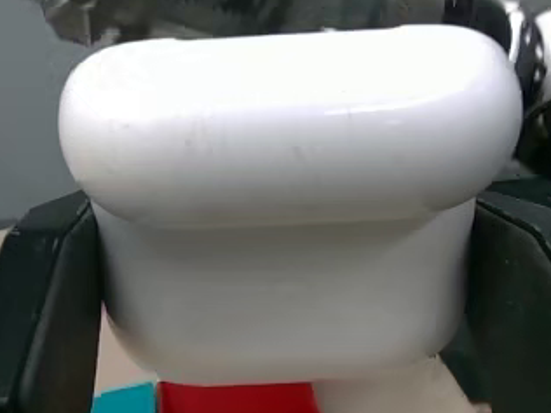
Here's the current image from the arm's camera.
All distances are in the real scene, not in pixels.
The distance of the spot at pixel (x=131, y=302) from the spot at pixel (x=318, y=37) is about 42 millimeters.
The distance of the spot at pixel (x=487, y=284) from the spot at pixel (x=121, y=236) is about 47 millimeters.
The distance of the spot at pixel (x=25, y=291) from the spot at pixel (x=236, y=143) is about 27 millimeters.
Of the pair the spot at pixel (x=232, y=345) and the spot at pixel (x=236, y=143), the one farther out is the spot at pixel (x=232, y=345).
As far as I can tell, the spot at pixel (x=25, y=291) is 71 millimeters from the camera.
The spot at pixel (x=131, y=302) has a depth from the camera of 91 millimeters.
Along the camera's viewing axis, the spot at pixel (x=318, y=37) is 77 millimeters out.
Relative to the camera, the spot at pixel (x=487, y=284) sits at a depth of 89 millimeters.
